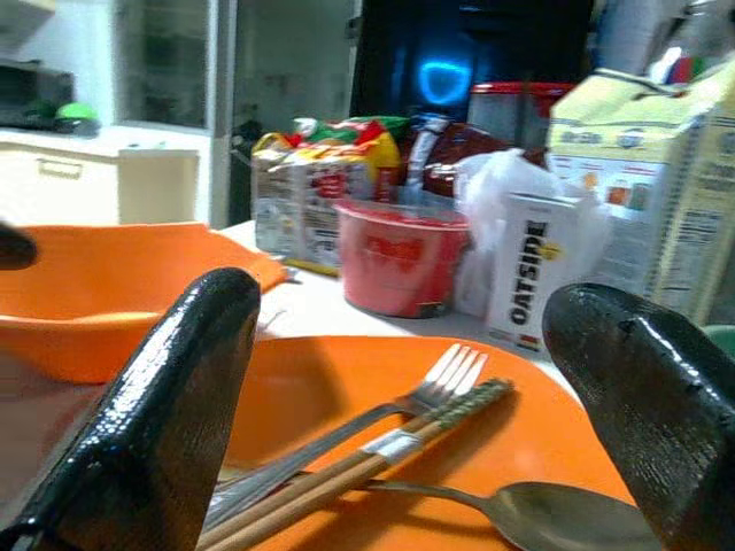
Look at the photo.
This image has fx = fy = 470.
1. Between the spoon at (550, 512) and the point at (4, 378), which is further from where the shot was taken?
the point at (4, 378)
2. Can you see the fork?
yes
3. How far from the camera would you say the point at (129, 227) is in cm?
35.4cm
